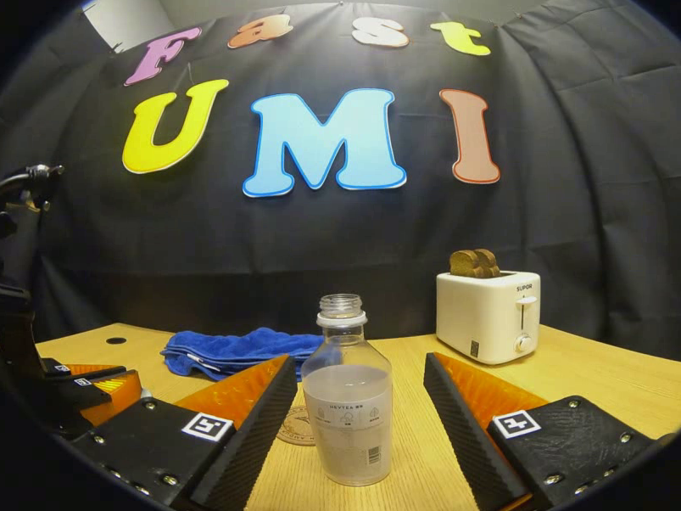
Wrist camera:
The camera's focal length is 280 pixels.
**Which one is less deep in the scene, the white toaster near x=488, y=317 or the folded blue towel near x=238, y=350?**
The white toaster.

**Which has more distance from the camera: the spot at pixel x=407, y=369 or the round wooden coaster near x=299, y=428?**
The spot at pixel x=407, y=369.

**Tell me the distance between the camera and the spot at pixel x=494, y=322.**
324 mm.

